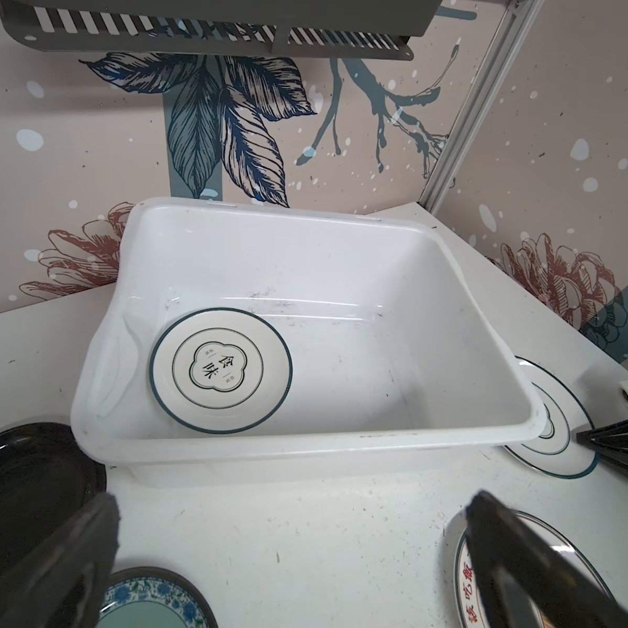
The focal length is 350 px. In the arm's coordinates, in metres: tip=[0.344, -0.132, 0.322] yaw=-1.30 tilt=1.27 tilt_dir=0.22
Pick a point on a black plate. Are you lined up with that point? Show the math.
Black plate: pixel (3, 512)
Spot straight below the gripper: below the image
Offset right in the image ≈ -0.221 m
Offset up in the image ≈ 0.081 m
Image right, in the arm's axes = (cos(yaw), sin(yaw)) = (cos(-1.30), sin(-1.30)) = (0.267, -0.964)
Image up, in the arm's axes = (-sin(yaw), cos(yaw)) = (0.964, 0.267)
Move = offset right * image right + offset up * image up = -0.221 * (0.267, -0.964) + 0.081 * (0.964, 0.267) = (0.019, 0.235) m
New position = tip + move = (0.344, -0.132) + (0.019, 0.235) = (0.363, 0.103) m
Length of the move = sqrt(0.019^2 + 0.235^2) = 0.236 m
Lined up (within 0.02 m)? 0.236 >= 0.02, so no
